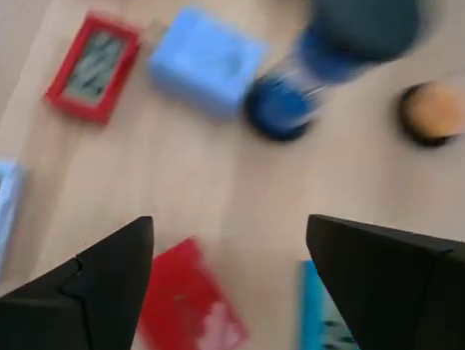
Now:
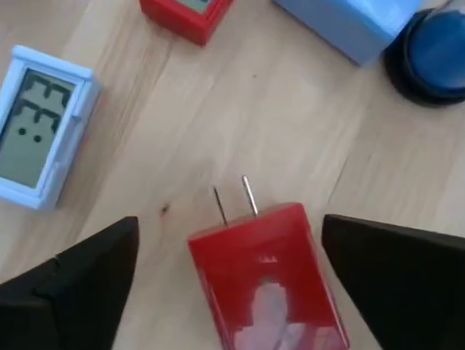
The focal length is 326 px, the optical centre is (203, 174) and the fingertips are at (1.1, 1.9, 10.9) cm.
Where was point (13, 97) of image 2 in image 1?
out of view
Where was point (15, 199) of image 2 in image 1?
out of view
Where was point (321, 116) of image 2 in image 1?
[206, 161]
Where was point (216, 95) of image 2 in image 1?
[122, 160]
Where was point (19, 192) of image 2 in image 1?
out of view
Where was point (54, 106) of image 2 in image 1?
out of view
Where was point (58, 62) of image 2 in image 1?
out of view
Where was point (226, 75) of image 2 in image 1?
[128, 144]
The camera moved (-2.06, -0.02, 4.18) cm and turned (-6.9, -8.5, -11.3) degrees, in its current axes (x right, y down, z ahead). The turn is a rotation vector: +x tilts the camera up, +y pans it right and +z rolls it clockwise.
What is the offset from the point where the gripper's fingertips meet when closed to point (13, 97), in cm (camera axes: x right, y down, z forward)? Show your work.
Same point in image 1: out of view, so can't triangulate
Depth by eye ≈ 13.5 cm
Right of the camera = (x - centre x) × depth / focal length = (13 - 203) × 13.5 / 326 = -7.9 cm
Down from the camera = (y - centre y) × depth / focal length = (97 - 174) × 13.5 / 326 = -3.2 cm
Offset = (right, down, depth) - fingertips = (-7.9, -3.2, 13.5) - (1.1, 1.9, 10.9) = (-9.0, -5.1, 2.6) cm
Between the fingers? no
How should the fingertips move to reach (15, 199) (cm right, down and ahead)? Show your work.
Same point in image 1: out of view, so can't triangulate
Depth by eye ≈ 13.0 cm
Right of the camera = (x - centre x) × depth / focal length = (15 - 203) × 13.0 / 326 = -7.5 cm
Down from the camera = (y - centre y) × depth / focal length = (199 - 174) × 13.0 / 326 = 1.0 cm
Offset = (right, down, depth) - fingertips = (-7.5, 1.0, 13.0) - (1.1, 1.9, 10.9) = (-8.6, -0.9, 2.1) cm
Between the fingers? no
